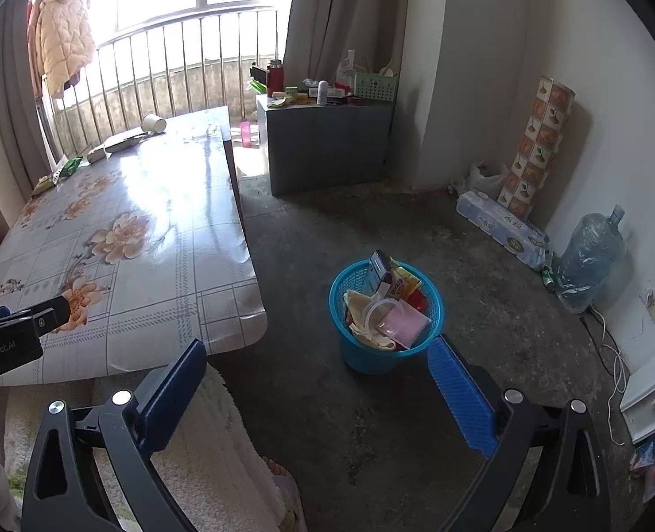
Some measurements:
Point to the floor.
[385, 437]

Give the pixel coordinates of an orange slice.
There isn't an orange slice in this view.

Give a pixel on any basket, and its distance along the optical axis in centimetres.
[387, 318], 55.5 cm

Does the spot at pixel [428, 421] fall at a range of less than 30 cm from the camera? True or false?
false

